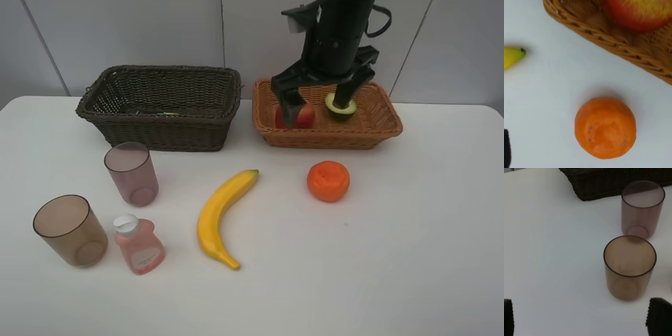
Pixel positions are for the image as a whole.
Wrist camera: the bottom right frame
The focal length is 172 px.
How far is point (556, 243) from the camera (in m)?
0.38
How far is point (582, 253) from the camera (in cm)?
35.6
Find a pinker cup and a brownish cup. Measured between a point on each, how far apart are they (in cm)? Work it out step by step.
Pinker cup: pixel (642, 209), depth ≈ 29.4 cm
Brownish cup: pixel (629, 269), depth ≈ 30.3 cm
Gap across the image ≈ 10.4 cm
Depth gap = 30.3 - 29.4 = 0.9 cm
Total distance = √(gap across the image² + depth gap²) = √(10.4² + 0.9²) = 10.4 cm
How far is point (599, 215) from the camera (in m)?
0.41
